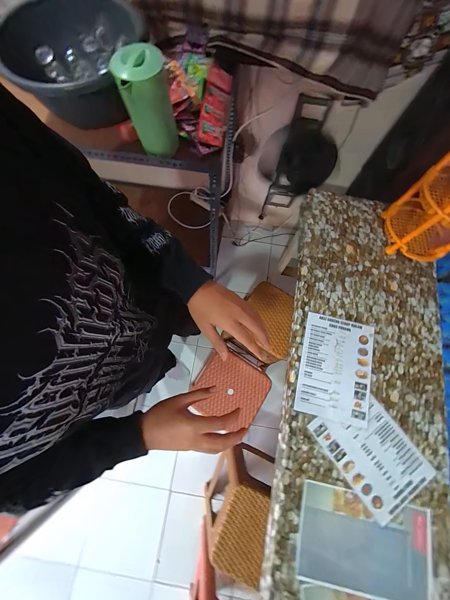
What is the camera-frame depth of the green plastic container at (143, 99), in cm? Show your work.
Edge pixels: (128, 44), (175, 153)
Actual size parallel to the image plane ≈ 28.2 cm
Size in the image = √((175 - 128)² + (153 - 44)²) = 119 px
Focal length ≈ 220 px
Depth = focal length · actual size / size in the image = 220 · 28.2 / 119 = 52.1 cm
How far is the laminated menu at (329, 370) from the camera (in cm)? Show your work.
Edge pixels: (344, 320), (329, 419)
Actual size parallel to the image plane ≈ 30.5 cm
Size in the image = √((344 - 329)² + (419 - 320)²) = 100 px
Depth = focal length · actual size / size in the image = 220 · 30.5 / 100 = 67.1 cm
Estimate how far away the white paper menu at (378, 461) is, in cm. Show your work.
Edge pixels: (316, 417), (393, 518)
Actual size parallel to the image plane ≈ 35.4 cm
Size in the image = √((393 - 316)² + (518 - 417)²) = 127 px
Depth = focal length · actual size / size in the image = 220 · 35.4 / 127 = 61.3 cm
